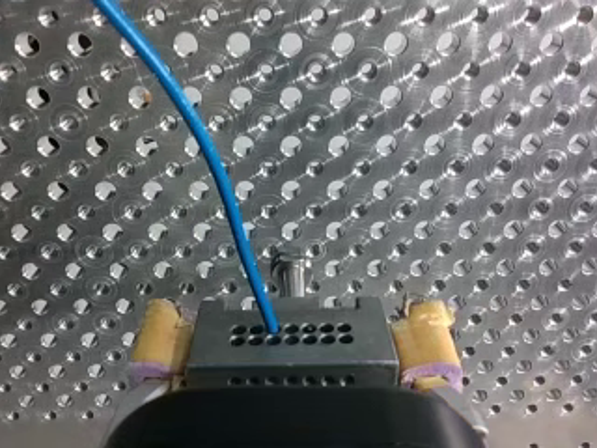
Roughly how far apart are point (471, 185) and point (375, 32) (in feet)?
0.260

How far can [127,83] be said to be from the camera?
222 millimetres

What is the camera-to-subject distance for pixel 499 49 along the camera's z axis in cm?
22.4

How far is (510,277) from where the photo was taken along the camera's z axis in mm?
271

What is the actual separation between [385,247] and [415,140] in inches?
2.04

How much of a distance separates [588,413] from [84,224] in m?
0.283

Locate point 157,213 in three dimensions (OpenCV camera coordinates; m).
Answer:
(-0.063, -0.005, 0.248)

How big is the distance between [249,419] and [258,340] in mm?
30

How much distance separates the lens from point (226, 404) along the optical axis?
86 mm

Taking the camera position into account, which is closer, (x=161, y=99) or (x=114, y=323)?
(x=161, y=99)

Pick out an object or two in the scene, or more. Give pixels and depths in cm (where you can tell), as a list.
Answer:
- blue cable (209, 159)
- connector (284, 359): 10.7 cm

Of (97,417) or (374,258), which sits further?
(97,417)

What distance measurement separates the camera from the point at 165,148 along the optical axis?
0.771ft

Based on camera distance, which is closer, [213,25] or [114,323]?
[213,25]

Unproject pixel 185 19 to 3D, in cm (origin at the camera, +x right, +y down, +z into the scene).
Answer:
(-4.2, -7.6, 21.3)

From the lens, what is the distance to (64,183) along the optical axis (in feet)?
0.791

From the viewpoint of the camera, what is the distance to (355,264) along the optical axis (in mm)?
266

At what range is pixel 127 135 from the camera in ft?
0.761
